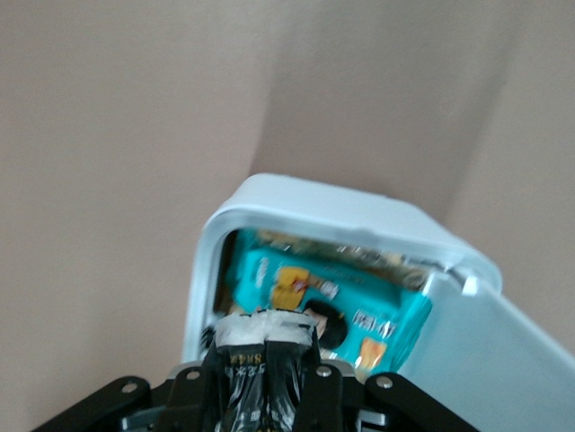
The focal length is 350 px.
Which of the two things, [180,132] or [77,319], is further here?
[77,319]

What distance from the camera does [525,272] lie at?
11.46 inches

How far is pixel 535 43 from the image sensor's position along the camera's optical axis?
0.779ft

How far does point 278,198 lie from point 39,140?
0.212m

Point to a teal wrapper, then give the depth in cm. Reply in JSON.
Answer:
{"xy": [359, 310], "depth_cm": 18.5}

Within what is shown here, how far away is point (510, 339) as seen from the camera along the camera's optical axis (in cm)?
13.2

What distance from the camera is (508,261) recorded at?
0.288 meters

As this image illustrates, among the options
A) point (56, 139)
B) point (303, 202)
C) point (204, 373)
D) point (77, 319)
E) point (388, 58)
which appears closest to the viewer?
point (204, 373)

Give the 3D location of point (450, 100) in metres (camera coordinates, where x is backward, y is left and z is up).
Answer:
(-0.251, -0.117, 0.085)

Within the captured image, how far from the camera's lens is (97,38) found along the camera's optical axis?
244mm

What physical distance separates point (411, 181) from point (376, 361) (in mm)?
142

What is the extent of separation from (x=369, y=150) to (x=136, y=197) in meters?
0.188

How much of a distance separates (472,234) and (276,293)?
181 millimetres

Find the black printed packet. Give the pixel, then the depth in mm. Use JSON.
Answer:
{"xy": [270, 374], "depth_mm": 116}

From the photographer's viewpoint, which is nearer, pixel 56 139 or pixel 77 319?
pixel 56 139

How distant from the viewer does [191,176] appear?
0.897ft

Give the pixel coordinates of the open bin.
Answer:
[297, 193]

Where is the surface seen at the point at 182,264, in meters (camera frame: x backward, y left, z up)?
(-0.297, 0.091, -0.040)

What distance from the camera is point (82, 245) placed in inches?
11.55

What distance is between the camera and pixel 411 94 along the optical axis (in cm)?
25.0
